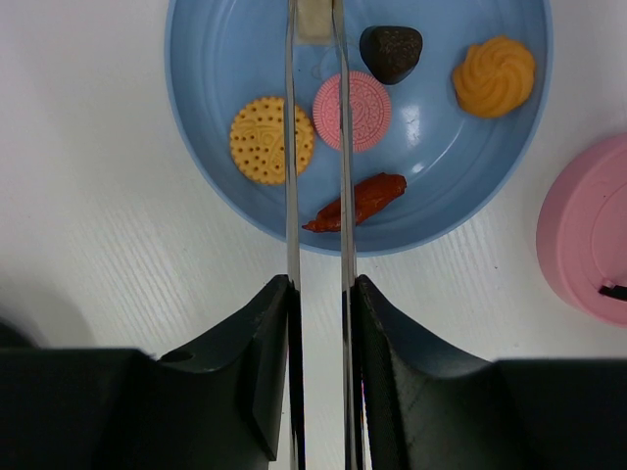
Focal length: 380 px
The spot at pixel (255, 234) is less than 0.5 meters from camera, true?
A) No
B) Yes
B
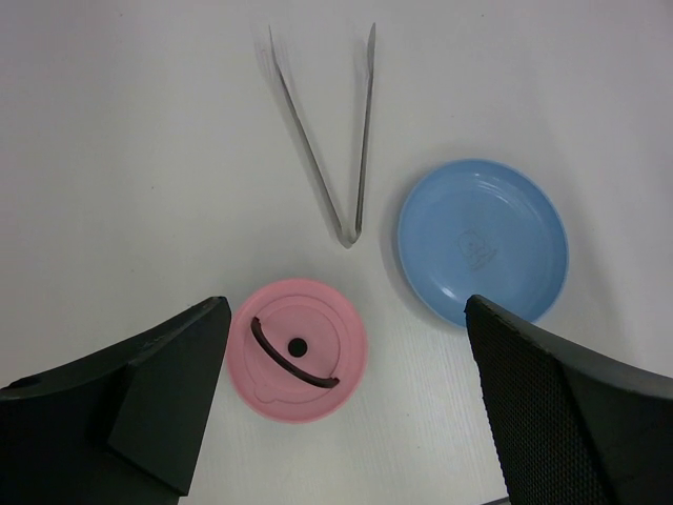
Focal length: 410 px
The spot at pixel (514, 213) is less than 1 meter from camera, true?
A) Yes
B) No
A
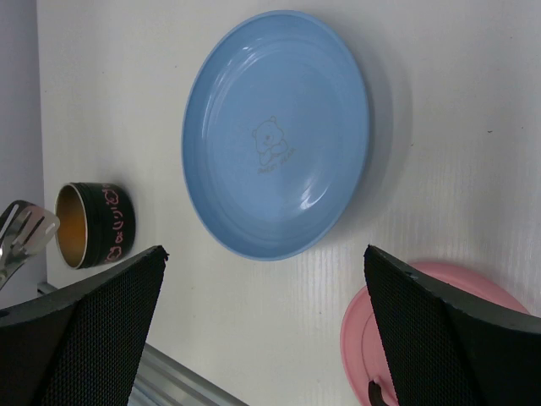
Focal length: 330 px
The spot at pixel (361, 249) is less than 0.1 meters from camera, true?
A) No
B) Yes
A
